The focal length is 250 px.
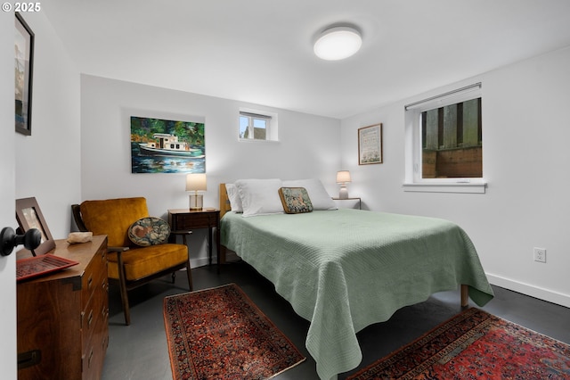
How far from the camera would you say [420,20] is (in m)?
1.83

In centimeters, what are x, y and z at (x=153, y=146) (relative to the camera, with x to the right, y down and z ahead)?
(-161, -53, 301)

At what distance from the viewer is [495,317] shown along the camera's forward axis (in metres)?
1.98

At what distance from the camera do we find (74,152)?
2385mm

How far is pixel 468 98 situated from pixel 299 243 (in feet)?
9.56

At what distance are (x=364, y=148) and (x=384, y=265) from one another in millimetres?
2947

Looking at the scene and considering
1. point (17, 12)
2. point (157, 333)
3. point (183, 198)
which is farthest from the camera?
point (183, 198)

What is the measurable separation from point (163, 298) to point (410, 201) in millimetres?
3266

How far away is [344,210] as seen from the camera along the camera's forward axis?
3.19 m

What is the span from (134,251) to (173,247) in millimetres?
316

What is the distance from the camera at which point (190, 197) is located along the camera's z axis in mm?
3115

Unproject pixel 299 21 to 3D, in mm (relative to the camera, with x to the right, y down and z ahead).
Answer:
(111, -1263, 1848)

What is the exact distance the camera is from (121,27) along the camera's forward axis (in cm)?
190

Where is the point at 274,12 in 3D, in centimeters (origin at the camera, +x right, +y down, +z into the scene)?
(-7, -126, 174)

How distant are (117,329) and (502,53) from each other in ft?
13.3

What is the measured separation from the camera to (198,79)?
111 inches

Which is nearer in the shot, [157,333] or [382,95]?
[157,333]

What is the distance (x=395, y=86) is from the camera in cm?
306

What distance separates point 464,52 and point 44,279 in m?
3.29

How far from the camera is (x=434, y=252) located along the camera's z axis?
1.84 m

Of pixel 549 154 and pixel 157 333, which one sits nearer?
pixel 157 333

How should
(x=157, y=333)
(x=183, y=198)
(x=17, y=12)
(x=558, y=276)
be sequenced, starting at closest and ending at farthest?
(x=17, y=12) < (x=157, y=333) < (x=558, y=276) < (x=183, y=198)
